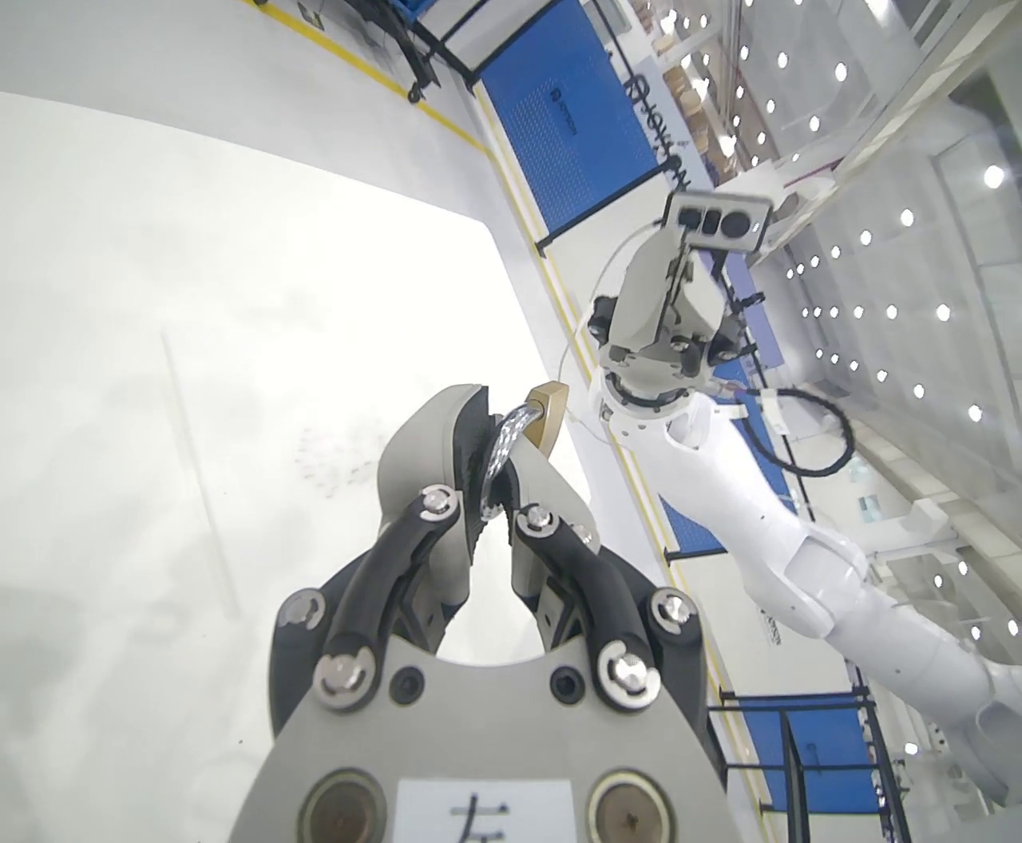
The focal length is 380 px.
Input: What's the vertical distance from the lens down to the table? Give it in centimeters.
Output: The lens's height over the table is 28.9 centimeters.
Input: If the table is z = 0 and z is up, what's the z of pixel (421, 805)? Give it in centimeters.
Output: Relative to the table, the height of pixel (421, 805) is 24.3 centimeters.
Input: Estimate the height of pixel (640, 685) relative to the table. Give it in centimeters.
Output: Measured up from the table, pixel (640, 685) is at 26.7 centimeters.
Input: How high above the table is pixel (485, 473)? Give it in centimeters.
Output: Relative to the table, the height of pixel (485, 473) is 22.3 centimeters.
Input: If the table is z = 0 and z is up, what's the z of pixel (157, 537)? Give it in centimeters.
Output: Pixel (157, 537) is 0.0 centimeters above the table.
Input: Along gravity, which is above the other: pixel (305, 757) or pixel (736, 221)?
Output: The one that's higher is pixel (736, 221).
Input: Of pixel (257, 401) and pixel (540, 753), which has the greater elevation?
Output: Of pixel (257, 401) and pixel (540, 753), pixel (540, 753) is higher.
